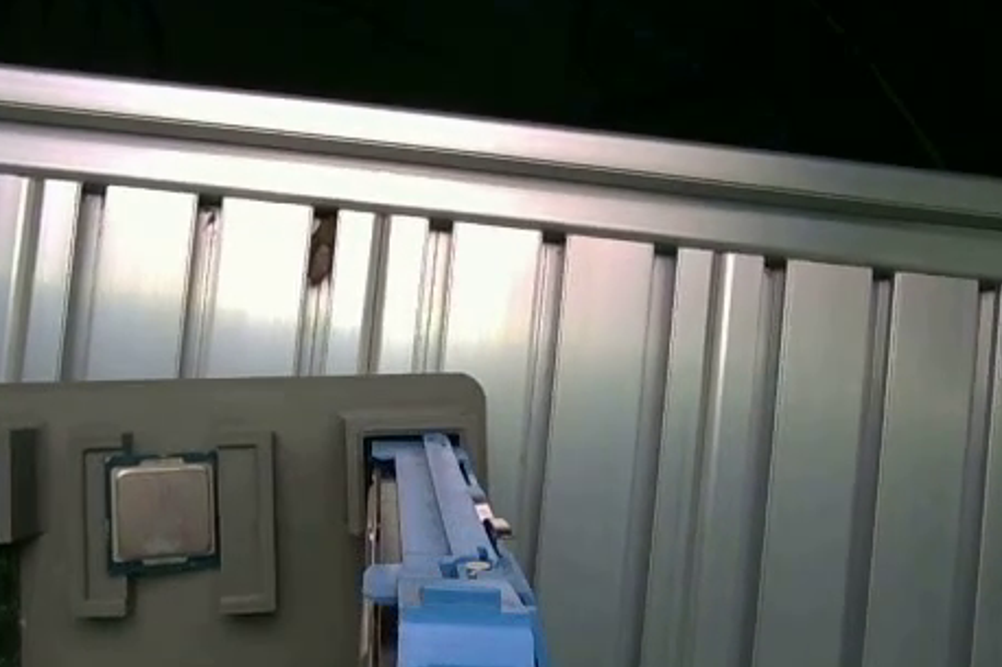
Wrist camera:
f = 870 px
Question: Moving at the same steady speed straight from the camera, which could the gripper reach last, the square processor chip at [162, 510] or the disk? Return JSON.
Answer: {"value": "the square processor chip"}

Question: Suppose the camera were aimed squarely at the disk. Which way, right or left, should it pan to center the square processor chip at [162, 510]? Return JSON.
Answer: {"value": "left"}

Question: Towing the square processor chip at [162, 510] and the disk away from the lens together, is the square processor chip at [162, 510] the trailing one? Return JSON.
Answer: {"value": "no"}

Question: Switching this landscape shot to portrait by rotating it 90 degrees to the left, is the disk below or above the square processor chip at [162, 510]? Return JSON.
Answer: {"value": "above"}

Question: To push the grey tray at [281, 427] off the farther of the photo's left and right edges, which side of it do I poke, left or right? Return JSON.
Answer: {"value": "left"}

